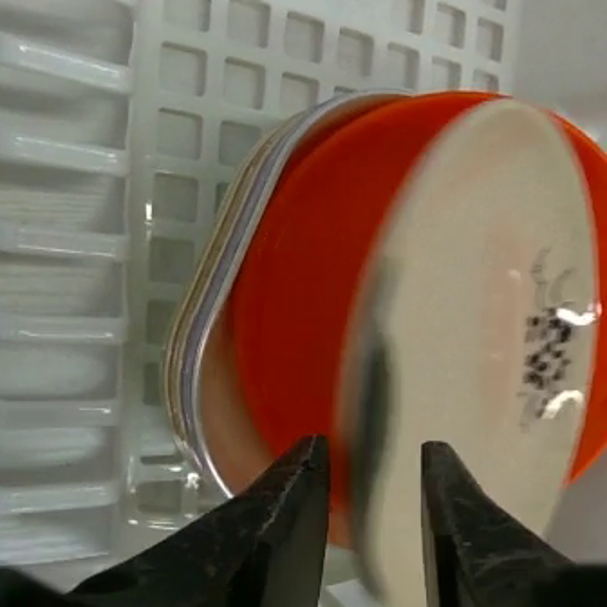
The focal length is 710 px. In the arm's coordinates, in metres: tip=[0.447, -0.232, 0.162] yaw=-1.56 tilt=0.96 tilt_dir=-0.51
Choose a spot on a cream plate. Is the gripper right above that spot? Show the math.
Cream plate: pixel (503, 389)
Where the gripper would land: (242, 414)
Error right in the image: about 0.087 m
Error up in the image: about 0.003 m
Image right, in the arm's axes = (cos(yaw), sin(yaw)) = (cos(-1.56), sin(-1.56)) = (0.011, -1.000)
Image up, in the arm's axes = (-sin(yaw), cos(yaw)) = (1.000, 0.011)
Move = error right * image right + error up * image up = 0.087 * (0.011, -1.000) + 0.003 * (1.000, 0.011) = (0.004, -0.087) m
Target = tip + move = (0.447, -0.232) + (0.004, -0.087) = (0.451, -0.319) m
Length of the move = sqrt(0.004^2 + (-0.087)^2) = 0.087 m
Lined up (within 0.02 m)? 0.087 >= 0.02, so no
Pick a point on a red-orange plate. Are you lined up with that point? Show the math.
Red-orange plate: pixel (288, 297)
Where the gripper would land: (242, 414)
Error right in the image: about 0.010 m
Error up in the image: about 0.034 m
Image right, in the arm's axes = (cos(yaw), sin(yaw)) = (cos(-1.56), sin(-1.56)) = (0.011, -1.000)
Image up, in the arm's axes = (-sin(yaw), cos(yaw)) = (1.000, 0.011)
Move = error right * image right + error up * image up = 0.010 * (0.011, -1.000) + 0.034 * (1.000, 0.011) = (0.034, -0.010) m
Target = tip + move = (0.447, -0.232) + (0.034, -0.010) = (0.481, -0.242) m
Length of the move = sqrt(0.034^2 + (-0.010)^2) = 0.035 m
Lined up (within 0.02 m)? 0.035 >= 0.02, so no
